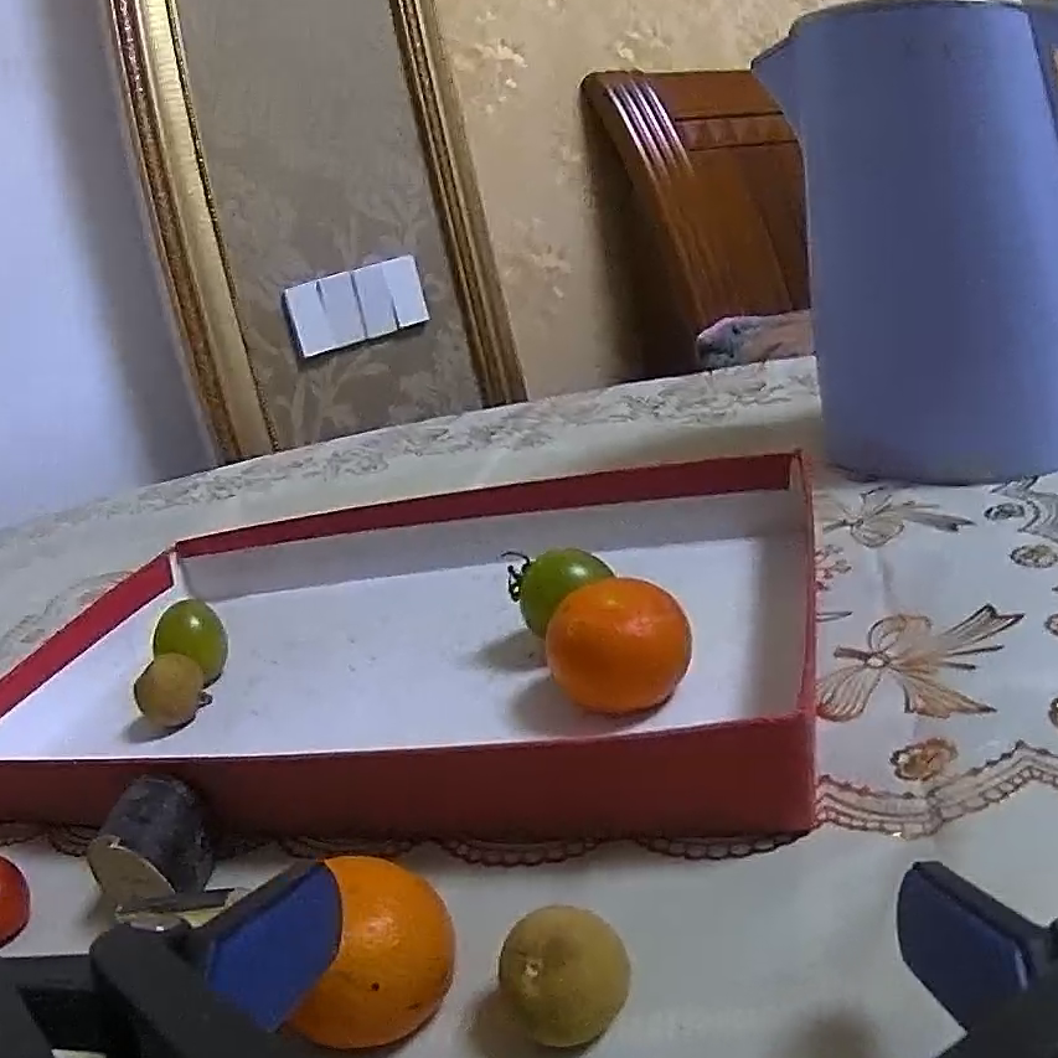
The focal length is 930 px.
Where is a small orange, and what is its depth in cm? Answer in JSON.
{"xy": [386, 982], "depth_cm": 17.1}
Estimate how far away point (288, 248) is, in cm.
97.4
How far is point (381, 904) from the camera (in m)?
0.179
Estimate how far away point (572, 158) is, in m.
1.190
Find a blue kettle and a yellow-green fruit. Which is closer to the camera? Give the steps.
Blue kettle: at (965, 315), depth ~ 36.9 cm
Yellow-green fruit: at (566, 971), depth ~ 16.8 cm
Compare the depths: 16.8 < 36.9
Closer to the camera: yellow-green fruit
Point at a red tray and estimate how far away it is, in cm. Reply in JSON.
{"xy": [386, 696], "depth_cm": 31.6}
